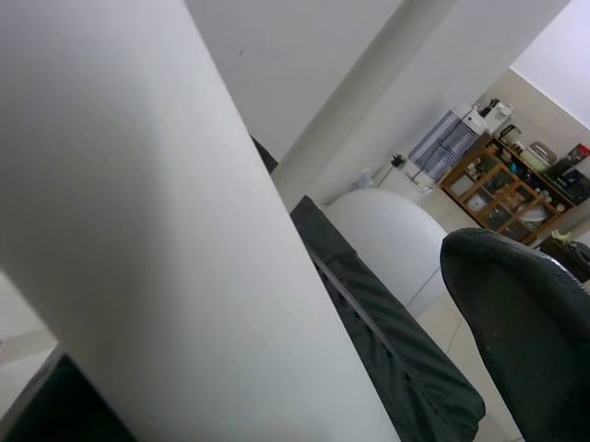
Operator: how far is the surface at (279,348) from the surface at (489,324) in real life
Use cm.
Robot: ~4.5 centimetres
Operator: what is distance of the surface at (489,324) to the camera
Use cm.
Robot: ~7.8 centimetres
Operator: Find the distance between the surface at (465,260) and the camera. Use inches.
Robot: ~3.4 inches
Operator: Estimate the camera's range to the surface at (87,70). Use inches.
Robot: ~2.4 inches
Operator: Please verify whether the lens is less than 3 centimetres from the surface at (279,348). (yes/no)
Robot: no
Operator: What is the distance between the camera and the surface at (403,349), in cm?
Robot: ~47.6 centimetres
